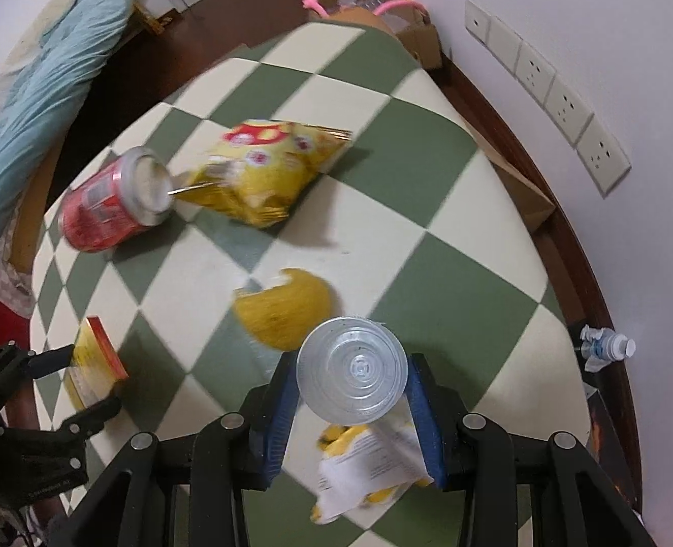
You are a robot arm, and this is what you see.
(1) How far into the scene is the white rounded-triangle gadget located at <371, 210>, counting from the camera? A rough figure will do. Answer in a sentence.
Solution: I don't see any white rounded-triangle gadget in this image.
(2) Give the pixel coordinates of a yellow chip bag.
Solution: <268, 168>
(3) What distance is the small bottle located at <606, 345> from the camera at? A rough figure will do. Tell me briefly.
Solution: 37 cm, roughly.
